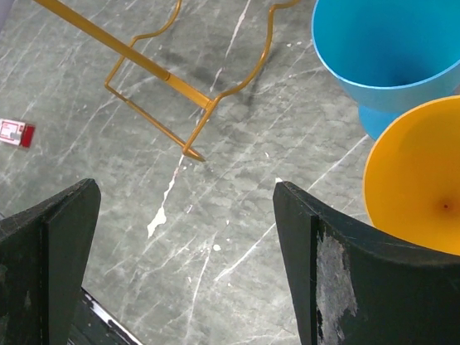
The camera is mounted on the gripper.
Operator: If this photo were rotated 180 degrees, would the orange cup @ 455,171 end up right of centre?
Robot: no
Operator: Which way must the camera pan, right or left, for the blue cup @ 404,21 to leave the frame without ever passing the middle?
Robot: left
